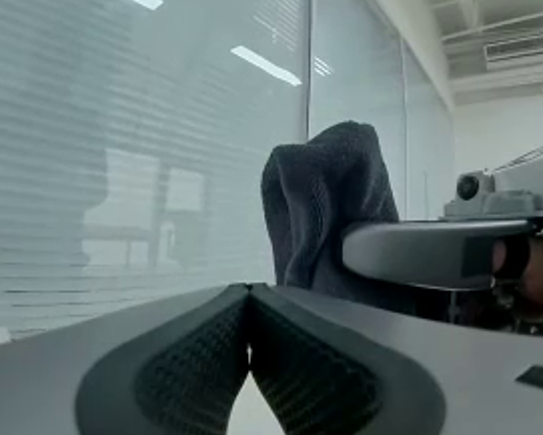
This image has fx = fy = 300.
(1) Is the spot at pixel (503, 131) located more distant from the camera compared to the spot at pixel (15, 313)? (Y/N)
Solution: Y
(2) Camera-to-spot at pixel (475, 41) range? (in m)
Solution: 2.54 m
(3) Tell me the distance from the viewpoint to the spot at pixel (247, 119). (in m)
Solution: 0.72 m
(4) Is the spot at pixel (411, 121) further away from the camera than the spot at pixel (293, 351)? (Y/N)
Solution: Y
